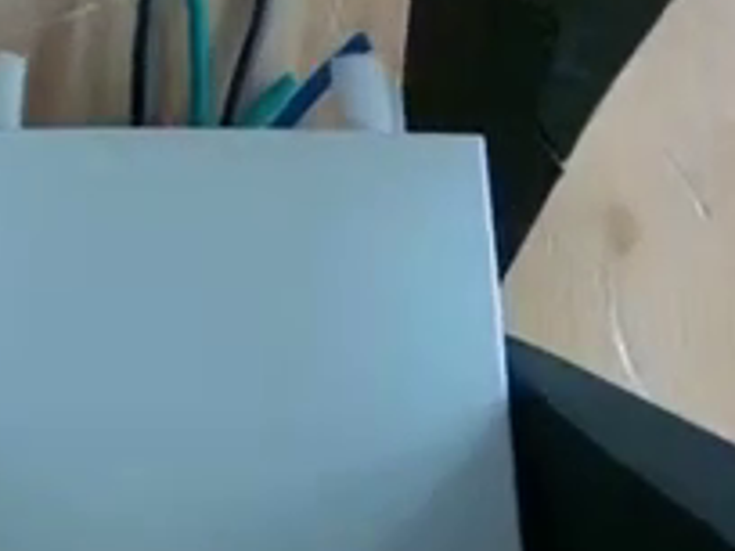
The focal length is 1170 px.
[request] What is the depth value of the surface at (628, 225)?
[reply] ~18.5 centimetres
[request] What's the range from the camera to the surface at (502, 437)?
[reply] ~9.2 centimetres
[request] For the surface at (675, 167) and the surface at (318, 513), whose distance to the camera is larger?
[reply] The surface at (675, 167)
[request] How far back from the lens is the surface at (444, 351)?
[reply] ~9.7 centimetres
